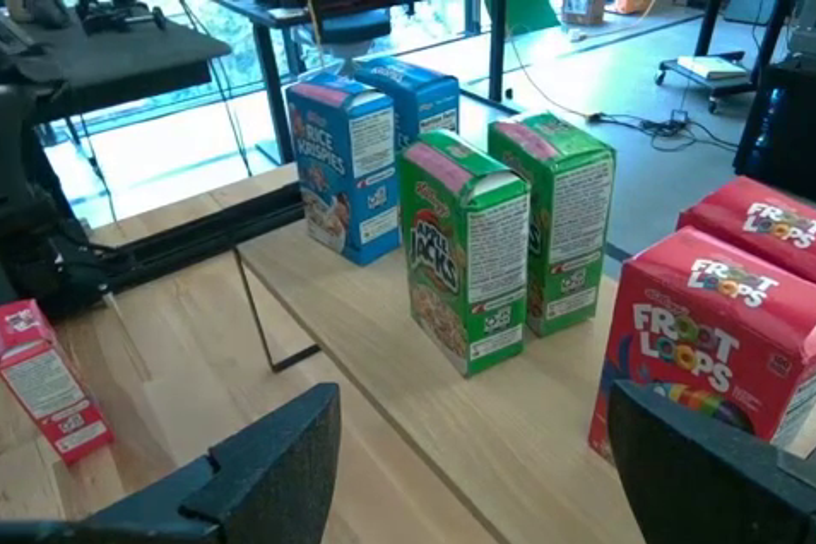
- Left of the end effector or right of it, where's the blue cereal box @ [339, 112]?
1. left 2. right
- 1.
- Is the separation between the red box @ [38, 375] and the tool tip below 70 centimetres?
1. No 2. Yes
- 2.
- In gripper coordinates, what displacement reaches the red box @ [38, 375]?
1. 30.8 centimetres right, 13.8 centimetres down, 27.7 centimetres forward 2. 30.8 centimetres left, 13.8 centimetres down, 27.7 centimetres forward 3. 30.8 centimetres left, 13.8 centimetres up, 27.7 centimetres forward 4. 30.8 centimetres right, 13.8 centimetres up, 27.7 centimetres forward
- 2.
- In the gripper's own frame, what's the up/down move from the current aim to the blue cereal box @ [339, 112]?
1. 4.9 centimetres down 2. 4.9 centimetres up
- 2.
